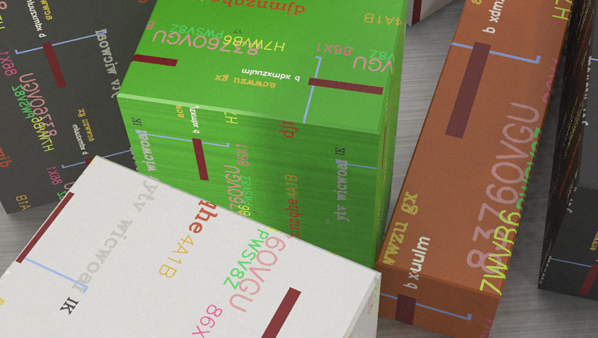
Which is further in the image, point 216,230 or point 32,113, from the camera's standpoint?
point 32,113

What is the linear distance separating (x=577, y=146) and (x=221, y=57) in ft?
0.433

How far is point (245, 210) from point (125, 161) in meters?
0.102

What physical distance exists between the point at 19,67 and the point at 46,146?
0.046 m

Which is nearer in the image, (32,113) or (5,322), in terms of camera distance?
(5,322)

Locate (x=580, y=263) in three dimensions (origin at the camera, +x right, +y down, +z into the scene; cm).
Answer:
(10.4, 3.5, 34.0)

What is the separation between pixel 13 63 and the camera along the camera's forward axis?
0.325 m

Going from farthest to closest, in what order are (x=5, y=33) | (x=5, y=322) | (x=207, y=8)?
1. (x=5, y=33)
2. (x=207, y=8)
3. (x=5, y=322)

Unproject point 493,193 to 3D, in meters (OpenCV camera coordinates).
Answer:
(0.072, 0.009, 0.341)

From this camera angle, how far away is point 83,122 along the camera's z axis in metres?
0.360

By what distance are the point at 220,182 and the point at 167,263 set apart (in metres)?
0.111

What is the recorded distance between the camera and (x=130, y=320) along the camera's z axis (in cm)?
17.4

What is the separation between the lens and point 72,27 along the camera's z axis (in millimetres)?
320

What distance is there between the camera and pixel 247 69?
270 mm

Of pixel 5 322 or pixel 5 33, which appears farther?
pixel 5 33

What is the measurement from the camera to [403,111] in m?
0.417

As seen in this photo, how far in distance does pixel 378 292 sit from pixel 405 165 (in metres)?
0.220

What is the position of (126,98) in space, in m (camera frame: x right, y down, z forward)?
(-0.050, -0.020, 0.266)

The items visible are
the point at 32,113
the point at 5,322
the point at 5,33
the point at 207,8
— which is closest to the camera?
the point at 5,322

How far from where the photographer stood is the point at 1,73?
32.7 centimetres

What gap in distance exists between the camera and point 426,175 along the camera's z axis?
0.347 metres

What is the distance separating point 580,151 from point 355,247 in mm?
84

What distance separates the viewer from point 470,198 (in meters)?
0.340
